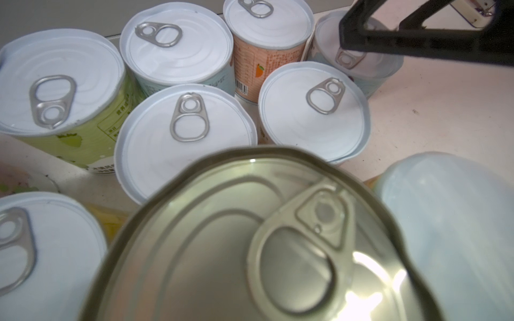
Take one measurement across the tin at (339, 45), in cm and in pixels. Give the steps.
True span ≈ 6.9 cm
Edges: (316, 25), (383, 81)
Span in the image = √((383 − 316)² + (81 − 25)²) = 87 px
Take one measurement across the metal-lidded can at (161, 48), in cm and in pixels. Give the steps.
True span ≈ 7.4 cm
Edges: (120, 49), (233, 48)
Span in the image = √((233 − 120)² + (49 − 48)²) = 113 px
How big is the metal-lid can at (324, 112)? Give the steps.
True span ≈ 7.5 cm
Edges: (260, 92), (370, 127)
Span in the image = √((370 − 260)² + (127 − 92)²) = 115 px
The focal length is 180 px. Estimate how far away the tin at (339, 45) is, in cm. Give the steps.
Depth = focal length × true span ÷ span in the image = 180 × 6.9 ÷ 87 = 14.3 cm
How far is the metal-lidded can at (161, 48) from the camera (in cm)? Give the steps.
Depth = focal length × true span ÷ span in the image = 180 × 7.4 ÷ 113 = 11.8 cm
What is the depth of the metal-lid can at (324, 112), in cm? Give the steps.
Depth = focal length × true span ÷ span in the image = 180 × 7.5 ÷ 115 = 11.7 cm
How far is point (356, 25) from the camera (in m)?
0.099
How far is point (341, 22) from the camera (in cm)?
10.5
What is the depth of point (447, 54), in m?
0.073
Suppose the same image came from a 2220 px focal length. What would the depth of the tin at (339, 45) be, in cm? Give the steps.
Depth = focal length × true span ÷ span in the image = 2220 × 6.9 ÷ 87 = 176.1 cm
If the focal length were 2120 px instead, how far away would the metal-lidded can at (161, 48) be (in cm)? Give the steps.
Depth = focal length × true span ÷ span in the image = 2120 × 7.4 ÷ 113 = 138.8 cm
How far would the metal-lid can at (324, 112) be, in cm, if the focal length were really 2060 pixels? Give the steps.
Depth = focal length × true span ÷ span in the image = 2060 × 7.5 ÷ 115 = 134.3 cm
